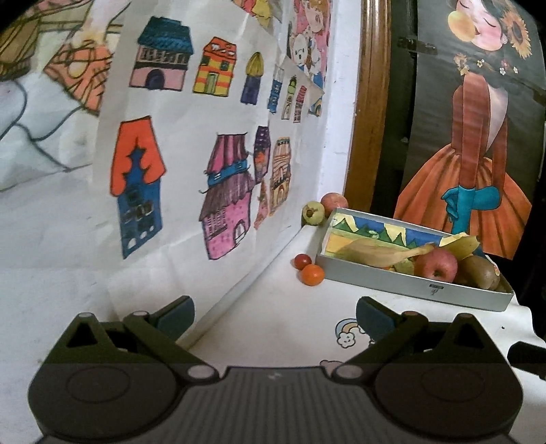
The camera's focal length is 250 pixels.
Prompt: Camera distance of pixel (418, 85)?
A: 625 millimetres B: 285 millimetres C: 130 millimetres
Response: A: 625 millimetres

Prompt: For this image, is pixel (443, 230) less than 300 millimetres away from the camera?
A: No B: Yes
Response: A: No

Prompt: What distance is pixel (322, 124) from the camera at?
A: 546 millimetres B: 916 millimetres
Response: A: 546 millimetres

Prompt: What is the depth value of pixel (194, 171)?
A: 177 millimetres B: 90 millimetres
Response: A: 177 millimetres

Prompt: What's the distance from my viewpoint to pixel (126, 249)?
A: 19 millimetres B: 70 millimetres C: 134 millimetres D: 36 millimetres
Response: C: 134 millimetres

